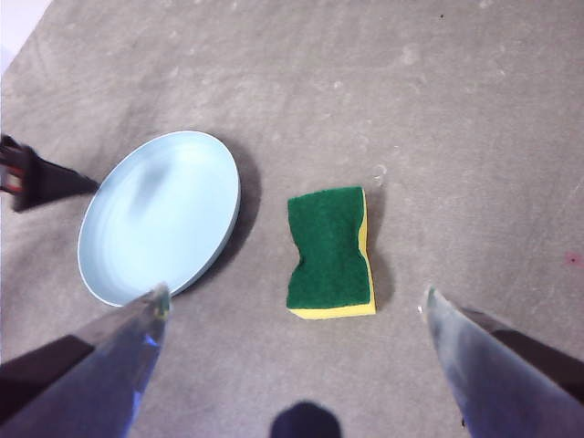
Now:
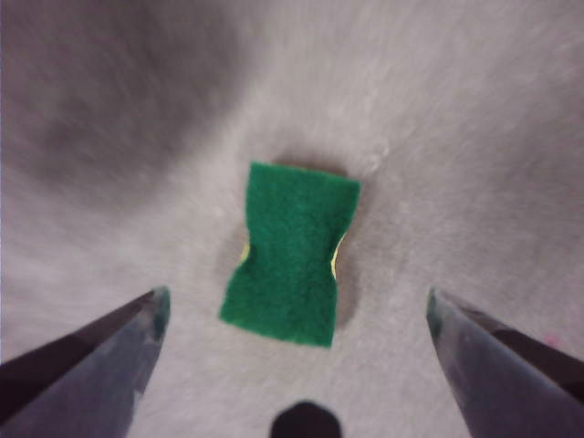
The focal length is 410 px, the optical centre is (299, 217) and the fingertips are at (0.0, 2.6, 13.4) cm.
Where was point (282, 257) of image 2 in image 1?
[319, 249]
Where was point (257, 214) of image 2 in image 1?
[297, 230]
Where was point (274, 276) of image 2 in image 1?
[317, 264]
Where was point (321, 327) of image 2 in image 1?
[358, 287]
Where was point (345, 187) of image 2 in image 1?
[351, 191]
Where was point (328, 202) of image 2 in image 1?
[341, 204]
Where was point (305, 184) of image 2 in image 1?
[323, 199]
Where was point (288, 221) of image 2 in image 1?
[317, 225]
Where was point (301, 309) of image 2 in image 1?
[340, 279]
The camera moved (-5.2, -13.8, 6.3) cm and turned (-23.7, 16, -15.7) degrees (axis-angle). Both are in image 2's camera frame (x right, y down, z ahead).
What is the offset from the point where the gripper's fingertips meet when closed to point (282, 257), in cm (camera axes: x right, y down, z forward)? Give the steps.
In image 1: (319, 249)
Lens distortion: small
Without the rotation = (319, 249) rotated by (23.7, -16, 15.7) degrees = (215, 61)
Parallax in y = 61 - 257 = -196 px
Pixels from centre = 61 - 217 = -156 px
Depth = (focal length * move down - pixels from centre * move ahead) / parallax = (410 * (-13.8) - (-156) * 6.3) / (-196) = (-5658 - (-982.8)) / (-196) = -4675.2 / (-196) = 23.9 cm
Right of the camera = (x - centre x) * depth / focal length = (282 - 299) * 23.9 / 410 = -1.0 cm
Down from the camera = (y - centre y) * depth / focal length = (257 - 217) * 23.9 / 410 = 2.3 cm
Offset = (right, down, depth) - fingertips = (-1.0, 2.3, 23.9) - (0.0, 2.6, 13.4) = (-1.0, -0.3, 10.5) cm
If I closed now, would that point be between the fingertips? no
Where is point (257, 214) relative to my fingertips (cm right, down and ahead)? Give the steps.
In image 1: (297, 230)
Lens distortion: small
Without the rotation = (297, 230) rotated by (23.7, -16, 15.7) degrees = (196, 32)
Parallax in y = 32 - 214 = -182 px
Pixels from centre = 32 - 217 = -185 px
Depth = (focal length * move down - pixels from centre * move ahead) / parallax = (410 * (-13.8) - (-185) * 6.3) / (-182) = (-5658 - (-1165.5)) / (-182) = -4492.5 / (-182) = 24.7 cm
Right of the camera = (x - centre x) * depth / focal length = (257 - 299) * 24.7 / 410 = -2.5 cm
Down from the camera = (y - centre y) * depth / focal length = (214 - 217) * 24.7 / 410 = -0.2 cm
Offset = (right, down, depth) - fingertips = (-2.5, -0.2, 24.7) - (0.0, 2.6, 13.4) = (-2.5, -2.8, 11.3) cm
If I closed now, would that point be between the fingertips? no
